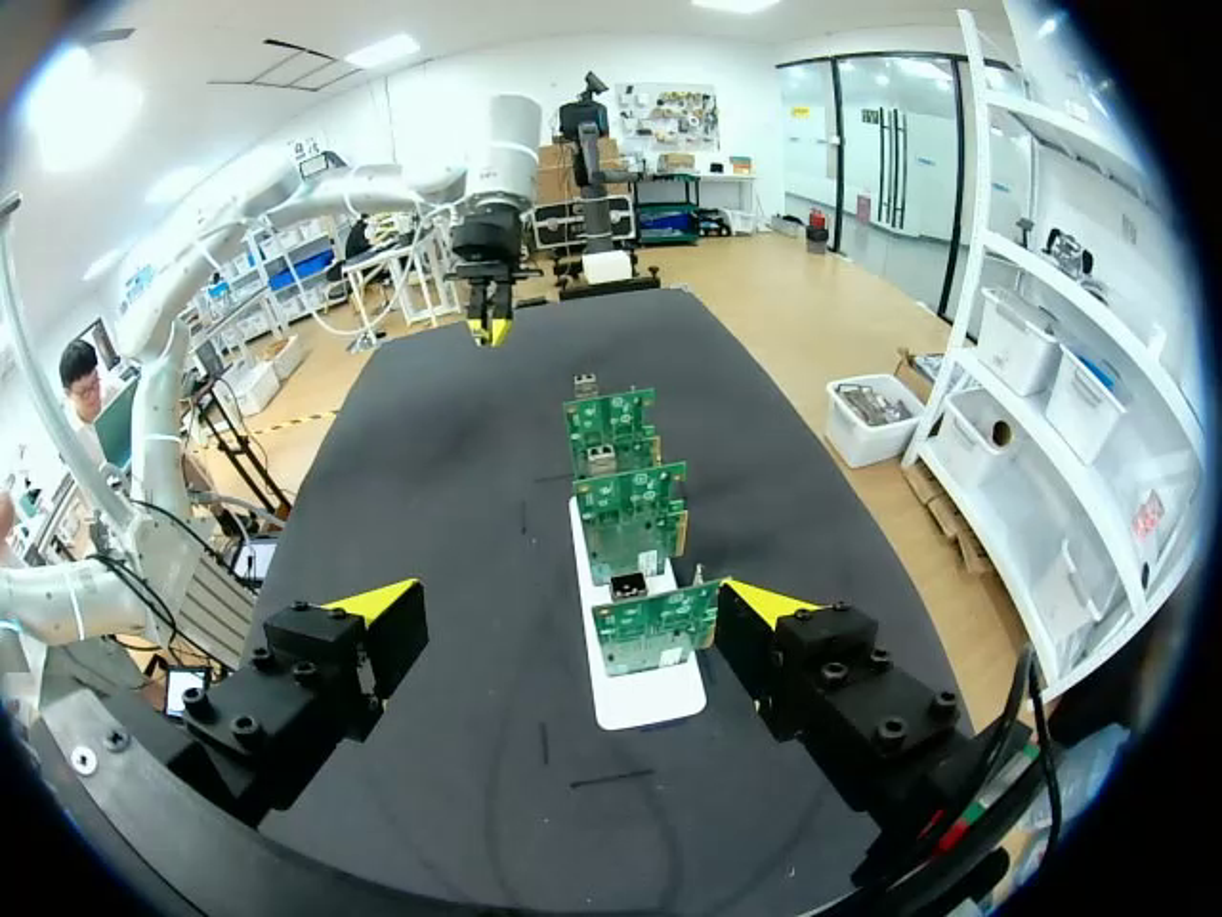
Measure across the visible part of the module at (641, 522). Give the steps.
Real size ≈ 6.5 cm
Edge pixels: (584, 533), (686, 515)
Size in the image = √((686 - 584)² + (533 - 515)²) = 104 px
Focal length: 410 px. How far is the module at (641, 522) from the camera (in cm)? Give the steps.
Distance from the camera = focal length × real size / size in the image = 410 × 6.5 / 104 = 25.6 cm
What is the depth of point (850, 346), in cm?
191.8
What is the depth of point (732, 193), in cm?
367.9
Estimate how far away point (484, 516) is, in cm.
40.6
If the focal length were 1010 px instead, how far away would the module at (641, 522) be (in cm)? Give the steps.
Distance from the camera = focal length × real size / size in the image = 1010 × 6.5 / 104 = 63.1 cm
